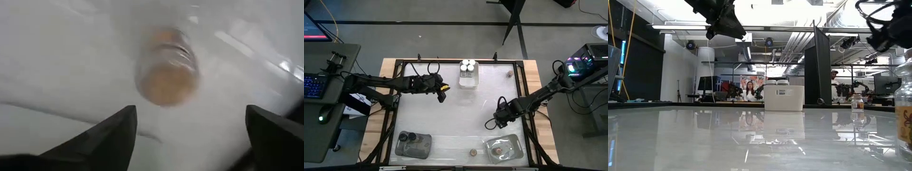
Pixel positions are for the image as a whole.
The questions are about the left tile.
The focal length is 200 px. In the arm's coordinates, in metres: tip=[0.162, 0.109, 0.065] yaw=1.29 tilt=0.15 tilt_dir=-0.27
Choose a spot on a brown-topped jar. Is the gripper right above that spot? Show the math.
Brown-topped jar: at (165, 73)
Going straight down, the gripper lands at: (189, 88)
Gap right in the image ≈ -0.015 m
Gap up in the image ≈ 0.011 m
Image right, in the arm's axes = (cos(yaw), sin(yaw)) = (cos(1.29), sin(1.29)) = (0.277, 0.961)
Image up, in the arm's axes = (-sin(yaw), cos(yaw)) = (-0.961, 0.277)
Move = gap right · image right + gap up · image up = -0.015 · (0.277, 0.961) + 0.011 · (-0.961, 0.277) = (-0.015, -0.011) m
New position = tip + move = (0.162, 0.109) + (-0.015, -0.011) = (0.147, 0.098) m
Distance to move = √((-0.015)² + (-0.011)²) = 0.019 m
Lined up (within 0.02 m)? 0.019 < 0.02, so yes
